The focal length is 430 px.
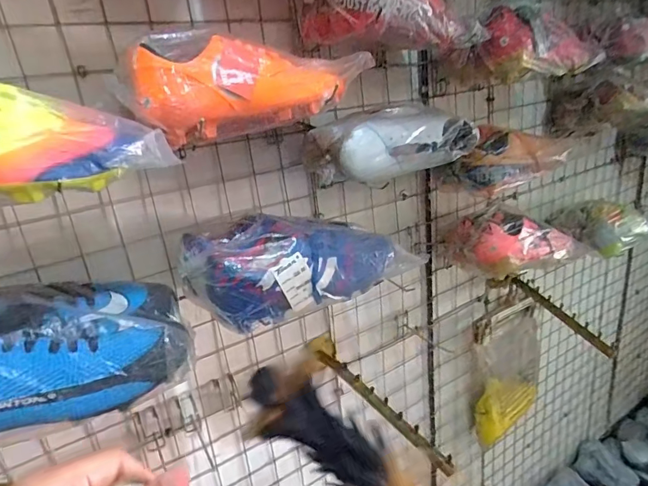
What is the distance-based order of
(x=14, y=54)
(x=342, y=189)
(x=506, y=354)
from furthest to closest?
(x=506, y=354)
(x=342, y=189)
(x=14, y=54)

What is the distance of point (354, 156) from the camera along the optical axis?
0.547 metres

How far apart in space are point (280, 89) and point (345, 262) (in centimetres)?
21.5

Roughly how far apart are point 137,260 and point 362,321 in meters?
0.437

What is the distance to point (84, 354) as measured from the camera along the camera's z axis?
15.76 inches

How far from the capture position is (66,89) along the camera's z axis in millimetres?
490

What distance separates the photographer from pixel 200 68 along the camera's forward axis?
0.410m

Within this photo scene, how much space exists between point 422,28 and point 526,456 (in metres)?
1.344

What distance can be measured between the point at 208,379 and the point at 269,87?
45.8cm

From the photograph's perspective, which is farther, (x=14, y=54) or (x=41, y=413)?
(x=14, y=54)

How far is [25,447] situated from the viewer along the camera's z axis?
21.76 inches

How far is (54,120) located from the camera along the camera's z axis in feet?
1.156

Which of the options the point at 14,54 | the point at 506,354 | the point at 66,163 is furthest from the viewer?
the point at 506,354

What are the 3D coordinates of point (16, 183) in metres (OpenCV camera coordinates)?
(-0.237, -0.045, 0.329)

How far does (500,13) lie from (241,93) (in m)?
0.426

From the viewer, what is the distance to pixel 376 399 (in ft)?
2.180

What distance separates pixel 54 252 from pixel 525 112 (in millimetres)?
927

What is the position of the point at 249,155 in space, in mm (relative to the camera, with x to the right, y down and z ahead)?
(-109, -128, 623)

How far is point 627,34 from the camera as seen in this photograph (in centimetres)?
79.8

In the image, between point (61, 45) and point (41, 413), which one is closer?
point (41, 413)

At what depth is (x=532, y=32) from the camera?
0.624 m

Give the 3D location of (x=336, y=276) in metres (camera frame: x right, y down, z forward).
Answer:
(0.016, 0.041, 0.527)

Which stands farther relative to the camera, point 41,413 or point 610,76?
point 610,76
